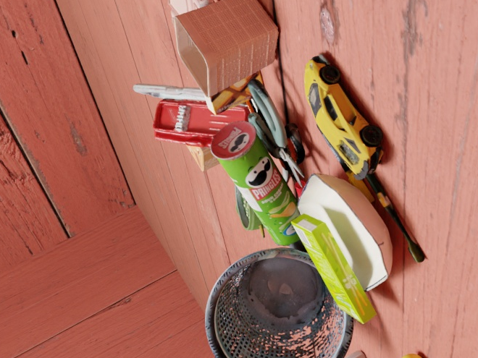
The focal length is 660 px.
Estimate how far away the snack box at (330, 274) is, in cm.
93.6
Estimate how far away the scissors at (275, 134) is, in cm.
94.7
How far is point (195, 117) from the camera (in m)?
1.060
